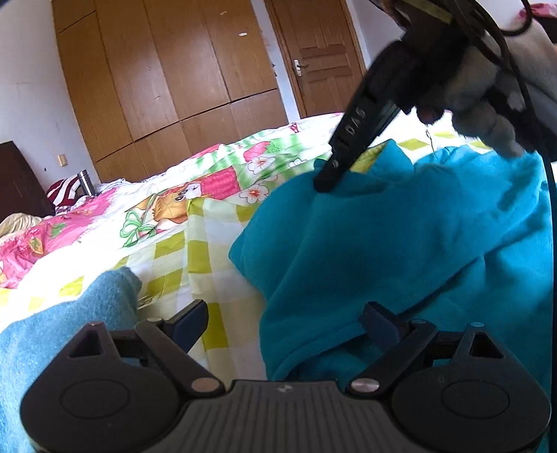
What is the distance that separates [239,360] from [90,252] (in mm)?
429

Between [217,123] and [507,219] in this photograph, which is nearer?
[507,219]

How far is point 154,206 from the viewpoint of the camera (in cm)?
51.7

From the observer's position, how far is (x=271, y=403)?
0.170ft

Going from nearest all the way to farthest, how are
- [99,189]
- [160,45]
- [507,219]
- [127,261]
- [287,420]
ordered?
[287,420] → [507,219] → [127,261] → [99,189] → [160,45]

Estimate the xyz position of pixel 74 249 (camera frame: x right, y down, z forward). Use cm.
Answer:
(-40.7, 4.0, 42.8)

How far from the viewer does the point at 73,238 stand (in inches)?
25.45

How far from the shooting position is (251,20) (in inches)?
67.43

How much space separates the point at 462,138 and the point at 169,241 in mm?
591

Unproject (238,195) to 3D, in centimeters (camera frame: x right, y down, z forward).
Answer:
(-7.1, -5.5, 47.5)

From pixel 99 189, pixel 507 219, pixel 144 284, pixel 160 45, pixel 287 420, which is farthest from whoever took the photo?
pixel 160 45

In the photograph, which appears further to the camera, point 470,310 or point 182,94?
point 182,94

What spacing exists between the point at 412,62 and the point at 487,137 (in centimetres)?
7.9

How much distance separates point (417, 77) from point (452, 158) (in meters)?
0.279

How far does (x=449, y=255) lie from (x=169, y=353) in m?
0.202

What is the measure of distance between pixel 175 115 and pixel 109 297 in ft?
6.729

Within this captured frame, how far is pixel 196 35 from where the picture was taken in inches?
65.45

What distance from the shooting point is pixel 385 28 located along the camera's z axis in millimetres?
2021

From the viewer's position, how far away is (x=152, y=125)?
1.876 meters

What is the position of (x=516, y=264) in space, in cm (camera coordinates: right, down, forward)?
(20.5, 2.9, 16.6)

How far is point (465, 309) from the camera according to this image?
15.3cm

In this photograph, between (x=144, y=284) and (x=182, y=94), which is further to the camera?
(x=182, y=94)

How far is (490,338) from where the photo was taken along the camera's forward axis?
0.067m
